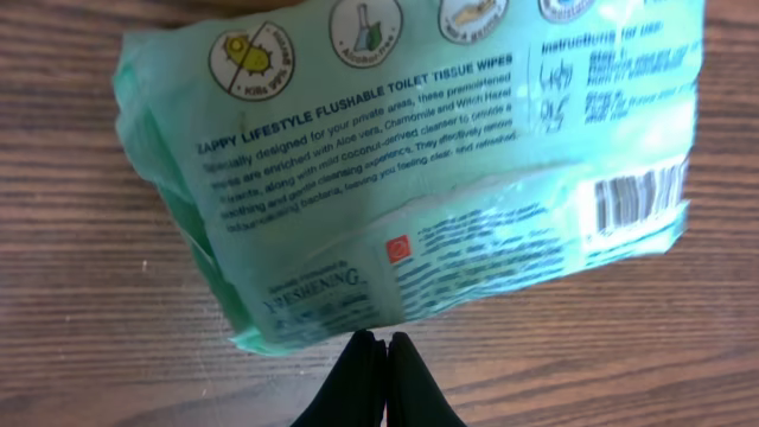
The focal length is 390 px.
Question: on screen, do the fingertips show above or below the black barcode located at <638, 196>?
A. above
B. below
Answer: B

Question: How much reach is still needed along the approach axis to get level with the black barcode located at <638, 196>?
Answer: 0.6 centimetres.

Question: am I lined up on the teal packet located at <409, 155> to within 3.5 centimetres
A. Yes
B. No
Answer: B

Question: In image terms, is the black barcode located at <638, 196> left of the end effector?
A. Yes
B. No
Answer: B

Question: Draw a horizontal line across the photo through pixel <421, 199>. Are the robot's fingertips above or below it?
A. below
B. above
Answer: A

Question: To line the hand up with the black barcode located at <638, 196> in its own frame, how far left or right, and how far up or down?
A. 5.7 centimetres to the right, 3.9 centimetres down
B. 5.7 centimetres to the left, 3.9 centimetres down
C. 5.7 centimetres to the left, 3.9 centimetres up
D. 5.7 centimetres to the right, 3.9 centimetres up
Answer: D

